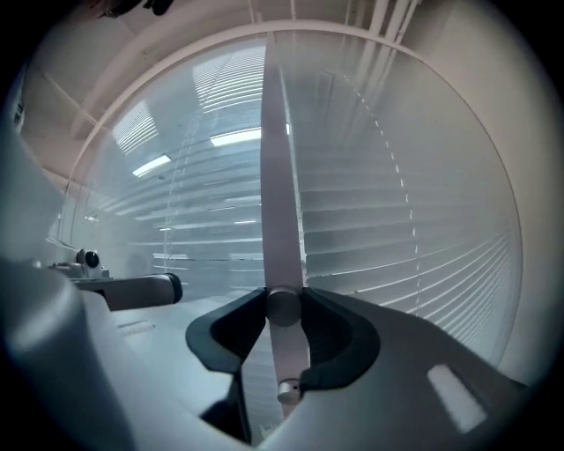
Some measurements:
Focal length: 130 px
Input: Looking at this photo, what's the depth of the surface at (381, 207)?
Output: about 15.9 centimetres
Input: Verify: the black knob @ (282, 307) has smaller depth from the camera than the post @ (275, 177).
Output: yep
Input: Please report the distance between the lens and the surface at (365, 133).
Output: about 18.8 centimetres
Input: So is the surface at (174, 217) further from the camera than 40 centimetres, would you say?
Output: nope
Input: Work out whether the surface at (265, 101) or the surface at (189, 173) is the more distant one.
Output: the surface at (189, 173)
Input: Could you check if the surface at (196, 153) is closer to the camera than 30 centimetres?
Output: yep
